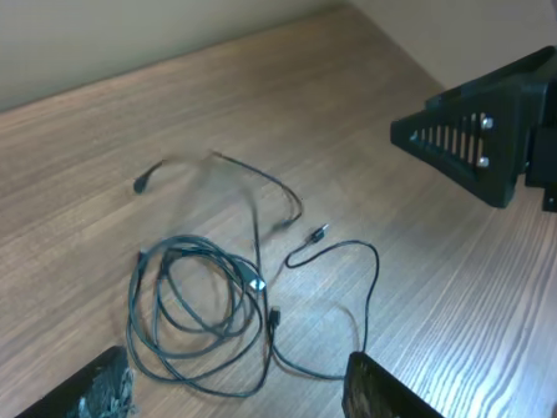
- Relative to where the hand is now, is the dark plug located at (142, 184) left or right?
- Left.
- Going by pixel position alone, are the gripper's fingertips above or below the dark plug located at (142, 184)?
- Below.
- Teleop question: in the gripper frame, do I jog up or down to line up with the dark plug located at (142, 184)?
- Down.
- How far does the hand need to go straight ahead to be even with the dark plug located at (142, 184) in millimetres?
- 367 mm.
